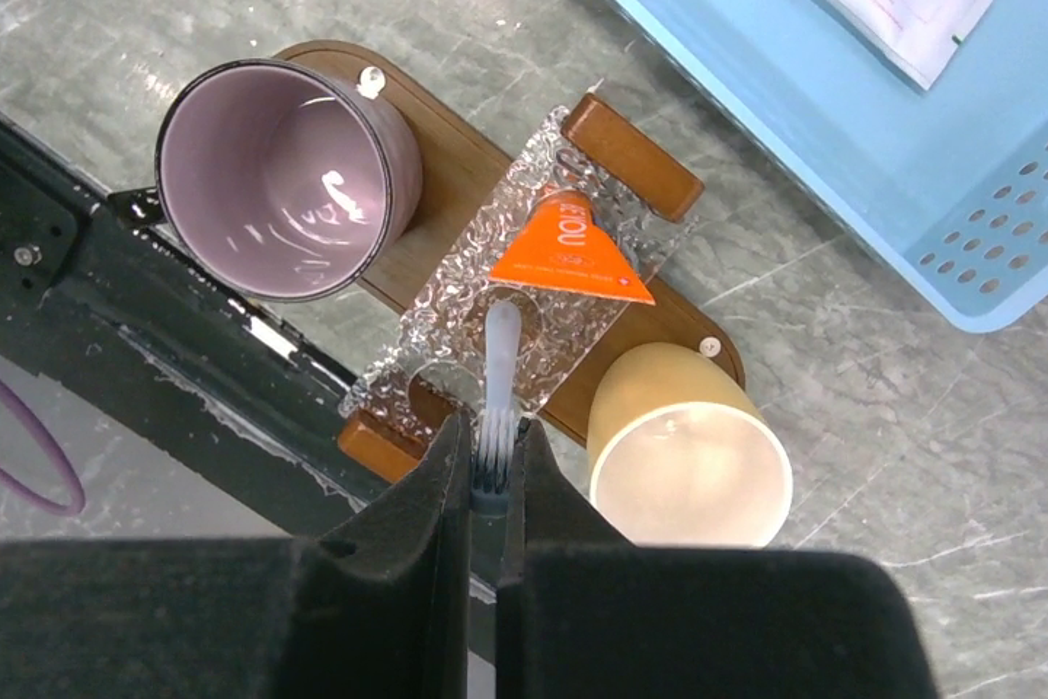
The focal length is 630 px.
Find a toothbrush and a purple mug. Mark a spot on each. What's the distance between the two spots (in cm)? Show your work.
Toothbrush: at (499, 421), depth ≈ 12.9 cm
Purple mug: at (286, 195), depth ≈ 30.6 cm
Difference in the image plane ≈ 14.2 cm
Depth difference = 30.6 - 12.9 = 17.7 cm
Straight-line distance = √(difference in the image plane² + depth difference²) = √(14.2² + 17.7²) = 22.7 cm
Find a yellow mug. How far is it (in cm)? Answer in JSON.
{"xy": [689, 462], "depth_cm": 29.9}
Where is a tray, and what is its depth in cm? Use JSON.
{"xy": [941, 168], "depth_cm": 32.3}
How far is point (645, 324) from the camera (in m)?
0.34
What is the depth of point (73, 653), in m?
0.03
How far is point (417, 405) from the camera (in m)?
0.30
